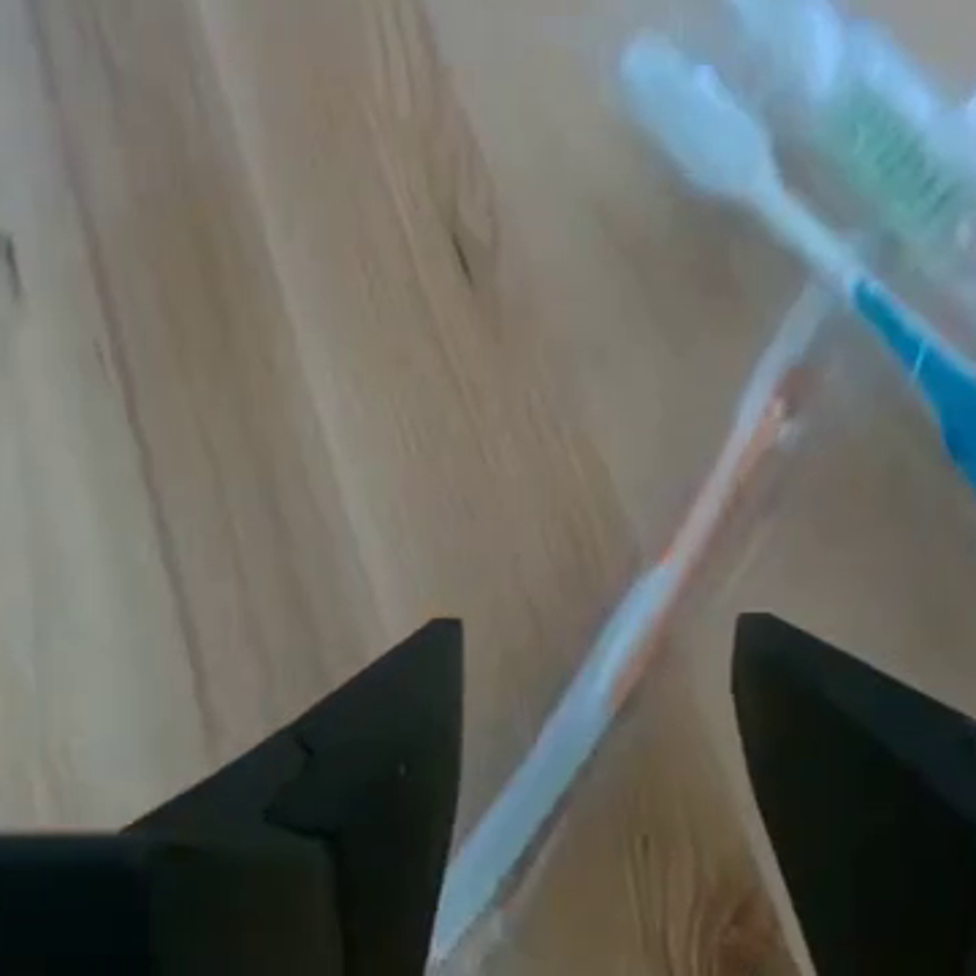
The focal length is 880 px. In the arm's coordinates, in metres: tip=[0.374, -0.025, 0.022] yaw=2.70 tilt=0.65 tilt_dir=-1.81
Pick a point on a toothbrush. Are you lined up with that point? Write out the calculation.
Toothbrush: at (627, 641)
Spot straight below the gripper: (624, 672)
Gap right in the picture: about 0.001 m
Gap up in the picture: about 0.005 m
Picture right, in the arm's axes = (cos(yaw), sin(yaw)) = (cos(2.70), sin(2.70)) = (-0.904, 0.427)
Picture up, in the arm's axes = (-sin(yaw), cos(yaw)) = (-0.427, -0.904)
Move = gap right * picture right + gap up * picture up = 0.001 * (-0.904, 0.427) + 0.005 * (-0.427, -0.904) = (-0.003, -0.004) m
Goal = tip + move = (0.374, -0.025) + (-0.003, -0.004) = (0.371, -0.029) m
Length of the move = sqrt((-0.003)^2 + (-0.004)^2) = 0.005 m
Lined up (within 0.02 m)? 0.005 < 0.02, so yes
